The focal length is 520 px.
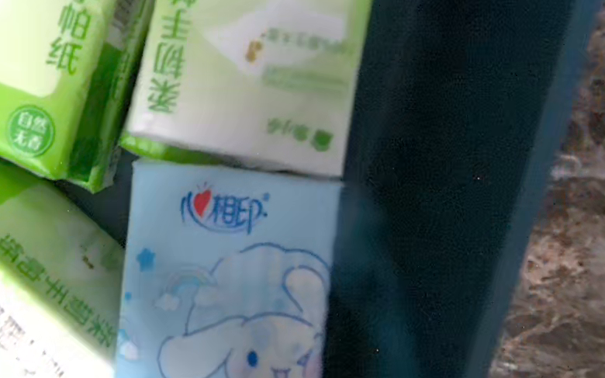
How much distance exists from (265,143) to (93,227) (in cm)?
6.9

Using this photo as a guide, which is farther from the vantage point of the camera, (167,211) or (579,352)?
(579,352)

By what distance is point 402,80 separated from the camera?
19.3cm

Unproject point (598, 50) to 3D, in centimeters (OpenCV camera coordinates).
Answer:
(9.7, -4.6, 20.8)

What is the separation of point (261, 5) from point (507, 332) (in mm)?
144

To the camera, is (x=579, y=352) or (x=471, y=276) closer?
(x=471, y=276)

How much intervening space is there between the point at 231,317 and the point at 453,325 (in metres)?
0.054

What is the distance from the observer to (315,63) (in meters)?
0.126

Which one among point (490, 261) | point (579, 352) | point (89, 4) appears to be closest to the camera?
point (89, 4)

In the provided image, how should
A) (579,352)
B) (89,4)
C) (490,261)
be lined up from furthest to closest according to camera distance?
1. (579,352)
2. (490,261)
3. (89,4)

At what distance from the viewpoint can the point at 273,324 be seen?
0.130m

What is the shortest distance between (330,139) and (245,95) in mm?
22

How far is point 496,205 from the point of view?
0.142m

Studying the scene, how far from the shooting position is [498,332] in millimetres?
138

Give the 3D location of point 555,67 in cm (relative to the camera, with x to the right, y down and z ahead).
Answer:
(5.4, -2.6, 13.3)

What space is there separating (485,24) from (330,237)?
7.7 centimetres

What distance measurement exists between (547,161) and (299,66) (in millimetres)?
57

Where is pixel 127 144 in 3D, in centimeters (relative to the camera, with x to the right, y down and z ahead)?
(-4.4, -1.0, 12.6)

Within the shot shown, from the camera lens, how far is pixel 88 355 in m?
0.132

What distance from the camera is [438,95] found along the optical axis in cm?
18.0

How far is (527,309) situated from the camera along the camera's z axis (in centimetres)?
21.2

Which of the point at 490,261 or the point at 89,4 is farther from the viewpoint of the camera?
the point at 490,261

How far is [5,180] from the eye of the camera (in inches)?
5.60
